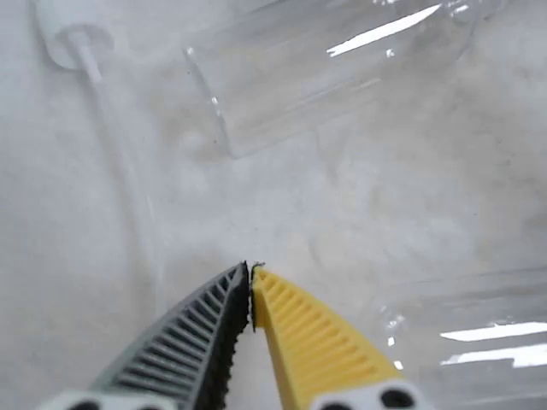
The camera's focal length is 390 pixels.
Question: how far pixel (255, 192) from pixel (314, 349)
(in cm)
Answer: 6.8 cm

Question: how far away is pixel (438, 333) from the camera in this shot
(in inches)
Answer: 5.4 in

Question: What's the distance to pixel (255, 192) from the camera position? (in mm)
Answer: 146 mm

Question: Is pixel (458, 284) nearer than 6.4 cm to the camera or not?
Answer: No

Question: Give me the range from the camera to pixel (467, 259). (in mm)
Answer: 141 mm

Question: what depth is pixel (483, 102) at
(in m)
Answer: 0.151 m

